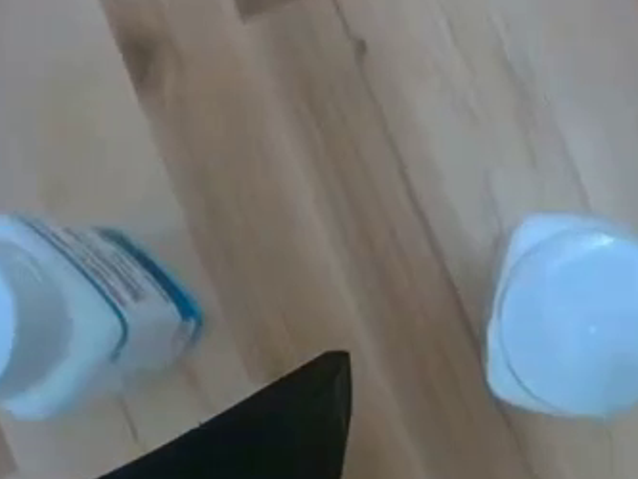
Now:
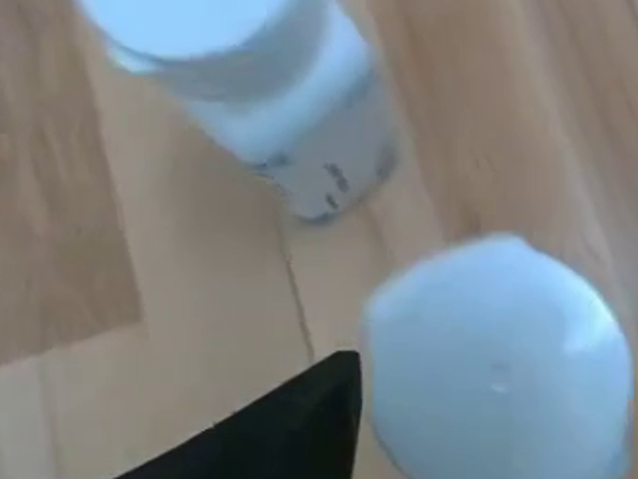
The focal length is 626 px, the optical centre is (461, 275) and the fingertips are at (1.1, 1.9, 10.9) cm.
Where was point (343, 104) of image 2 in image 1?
[107, 359]
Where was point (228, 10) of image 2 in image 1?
out of view
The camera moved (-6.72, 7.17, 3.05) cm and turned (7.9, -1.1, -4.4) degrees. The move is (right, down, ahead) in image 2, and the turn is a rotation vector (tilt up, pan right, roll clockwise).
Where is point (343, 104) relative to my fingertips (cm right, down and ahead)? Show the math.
Match in image 1: (107, 359)
Lens distortion: small
With the camera's turn undone = (107, 359) rotated by (-7.9, 1.1, 4.4) degrees = (105, 420)
Shift in y = 420 − 104 = 316 px
Pixels from centre = 420 − 275 = 145 px
Depth = (focal length × move down − pixels from centre × move ahead) / shift = (626 × 7.17 − 145 × 3.05) / 316 = (4488.42 − 442.25) / 316 = 4046.17 / 316 = 12.8 cm
Right of the camera = (x − centre x) × depth / focal length = (343 − 461) × 12.8 / 626 = -2.4 cm
Down from the camera = (y − centre y) × depth / focal length = (104 − 275) × 12.8 / 626 = -3.5 cm
Offset = (right, down, depth) − fingertips = (-2.4, -3.5, 12.8) − (1.1, 1.9, 10.9) = (-3.5, -5.4, 1.9) cm
If I closed now, would that point be between the fingertips? no
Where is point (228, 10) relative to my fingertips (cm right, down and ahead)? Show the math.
Match in image 1: out of view, so can't triangulate
Depth ≈ 9.9 cm
Right of the camera = (x − centre x) × depth / focal length = (228 − 461) × 9.9 / 626 = -3.7 cm
Down from the camera = (y − centre y) × depth / focal length = (10 − 275) × 9.9 / 626 = -4.2 cm
Offset = (right, down, depth) − fingertips = (-3.7, -4.2, 9.9) − (1.1, 1.9, 10.9) = (-4.8, -6.1, -1.0) cm
If I closed now, would that point be between the fingertips? no
